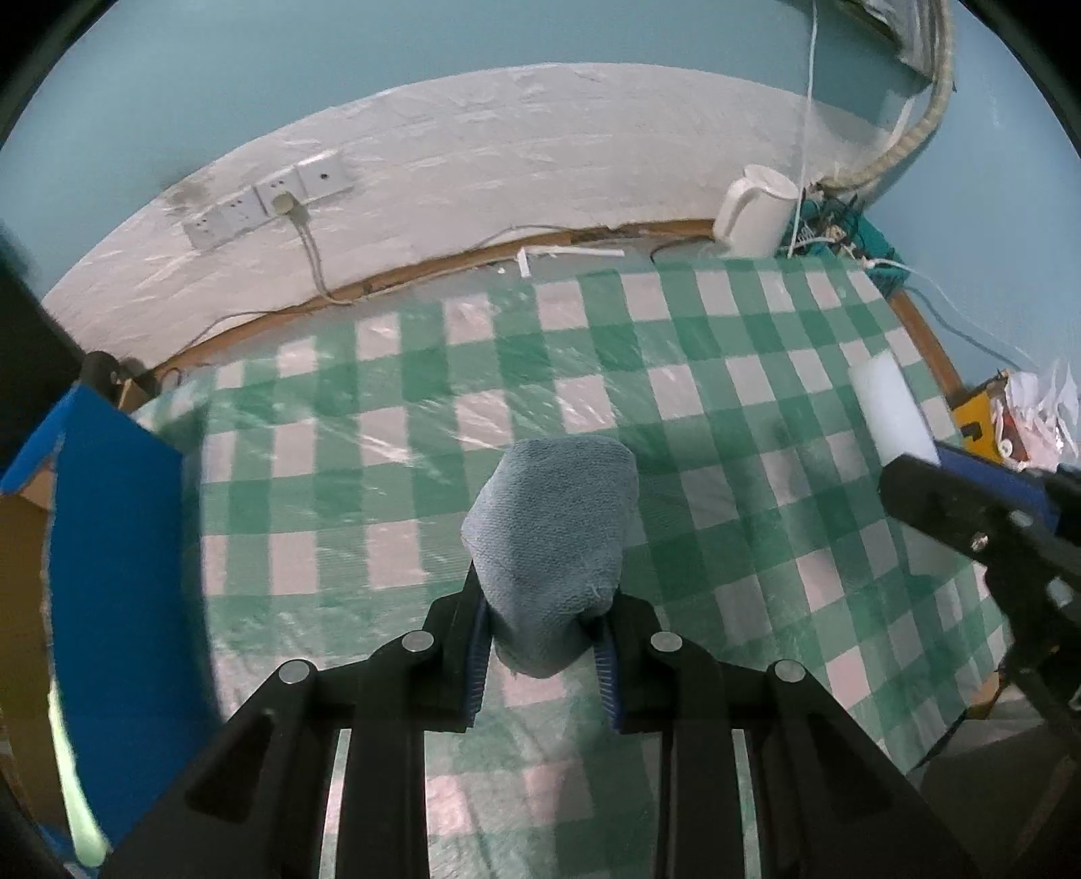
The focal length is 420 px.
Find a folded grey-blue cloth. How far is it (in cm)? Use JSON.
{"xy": [555, 535], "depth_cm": 9.3}
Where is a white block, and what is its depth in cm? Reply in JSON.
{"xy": [889, 420], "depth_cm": 9.1}
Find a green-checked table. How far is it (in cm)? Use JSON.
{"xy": [744, 420], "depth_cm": 24.3}
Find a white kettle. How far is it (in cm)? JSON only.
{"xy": [754, 210], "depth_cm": 60.5}
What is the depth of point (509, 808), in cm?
14.9
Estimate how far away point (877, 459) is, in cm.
22.8
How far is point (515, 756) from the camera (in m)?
0.16
